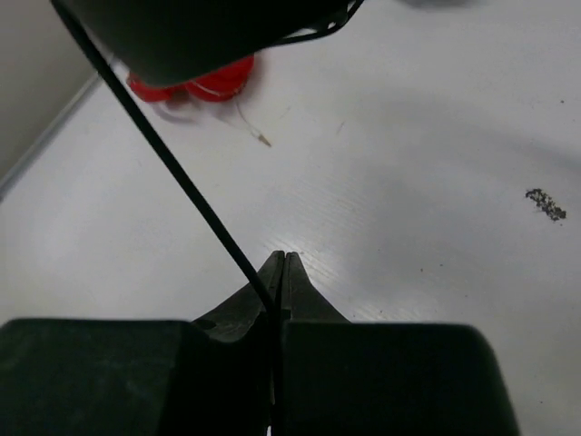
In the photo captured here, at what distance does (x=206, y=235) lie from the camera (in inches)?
13.21

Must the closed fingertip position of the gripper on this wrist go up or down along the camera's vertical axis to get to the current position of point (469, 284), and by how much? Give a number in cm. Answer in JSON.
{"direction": "down", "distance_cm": 2.9}

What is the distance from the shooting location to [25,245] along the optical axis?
1.379ft

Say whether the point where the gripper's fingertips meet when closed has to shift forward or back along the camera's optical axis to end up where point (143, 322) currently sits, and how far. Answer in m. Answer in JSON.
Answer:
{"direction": "back", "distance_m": 0.115}

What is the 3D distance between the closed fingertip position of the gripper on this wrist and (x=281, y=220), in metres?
0.166

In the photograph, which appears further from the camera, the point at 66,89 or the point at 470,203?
the point at 66,89

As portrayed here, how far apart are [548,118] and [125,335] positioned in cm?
32.6

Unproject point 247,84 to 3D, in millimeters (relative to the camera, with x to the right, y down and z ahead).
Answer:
(-57, -146, 397)

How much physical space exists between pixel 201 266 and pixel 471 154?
248 mm

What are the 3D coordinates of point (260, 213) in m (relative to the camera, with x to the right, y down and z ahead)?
(-0.035, -0.001, 0.324)

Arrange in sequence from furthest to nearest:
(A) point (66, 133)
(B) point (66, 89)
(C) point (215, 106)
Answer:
(B) point (66, 89) > (A) point (66, 133) > (C) point (215, 106)

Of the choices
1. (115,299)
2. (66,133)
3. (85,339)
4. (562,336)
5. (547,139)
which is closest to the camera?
(85,339)

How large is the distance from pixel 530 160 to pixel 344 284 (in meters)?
0.167

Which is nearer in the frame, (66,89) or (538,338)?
(538,338)

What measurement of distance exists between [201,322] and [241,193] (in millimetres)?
269

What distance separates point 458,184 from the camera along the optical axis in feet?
0.896

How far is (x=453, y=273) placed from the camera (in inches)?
9.83

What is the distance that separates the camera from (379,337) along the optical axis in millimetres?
33

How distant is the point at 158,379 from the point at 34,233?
49.8 cm

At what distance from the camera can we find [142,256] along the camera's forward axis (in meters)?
0.351

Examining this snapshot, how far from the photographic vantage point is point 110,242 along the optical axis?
37.5 cm

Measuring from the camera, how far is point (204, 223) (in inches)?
13.44

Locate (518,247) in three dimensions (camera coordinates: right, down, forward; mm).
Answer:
(151, 22, 242)

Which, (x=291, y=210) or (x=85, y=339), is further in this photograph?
(x=291, y=210)

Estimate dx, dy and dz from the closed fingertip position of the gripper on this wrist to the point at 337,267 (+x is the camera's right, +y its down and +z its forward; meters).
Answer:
(0.036, 0.022, 0.131)

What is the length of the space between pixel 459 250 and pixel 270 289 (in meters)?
0.197

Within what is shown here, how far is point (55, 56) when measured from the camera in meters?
0.521
